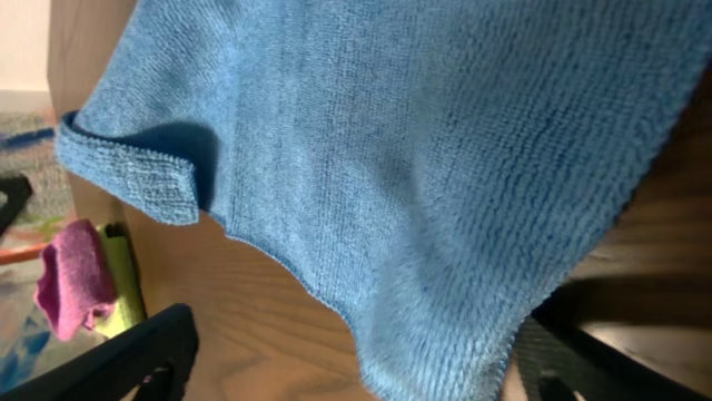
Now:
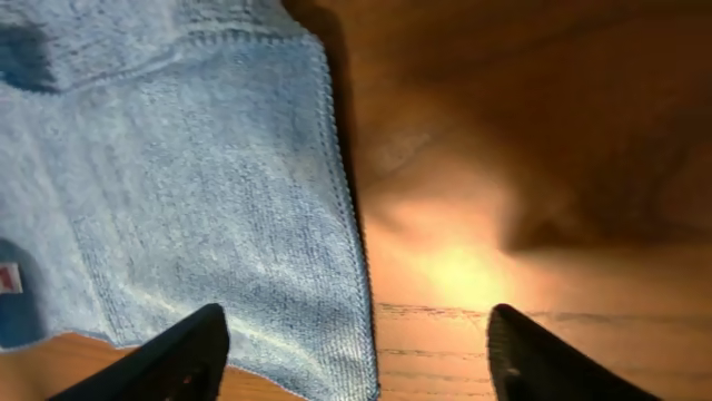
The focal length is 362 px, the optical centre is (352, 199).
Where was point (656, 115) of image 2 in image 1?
out of view
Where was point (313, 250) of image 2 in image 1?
out of view
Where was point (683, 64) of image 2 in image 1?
out of view
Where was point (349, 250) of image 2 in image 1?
out of view
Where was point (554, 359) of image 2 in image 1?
on the gripper
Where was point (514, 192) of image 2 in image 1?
out of view
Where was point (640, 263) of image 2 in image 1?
out of view
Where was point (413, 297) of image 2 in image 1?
out of view
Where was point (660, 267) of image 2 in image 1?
out of view
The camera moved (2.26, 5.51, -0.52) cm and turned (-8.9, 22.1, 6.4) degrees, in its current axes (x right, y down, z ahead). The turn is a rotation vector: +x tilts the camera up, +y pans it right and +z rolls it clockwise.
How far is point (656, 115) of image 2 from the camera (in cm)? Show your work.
In image 1: out of view, so can't triangulate
Depth ~ 8.3 cm
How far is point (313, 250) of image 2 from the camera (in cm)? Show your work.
In image 1: out of view, so can't triangulate
Depth ~ 13.6 cm
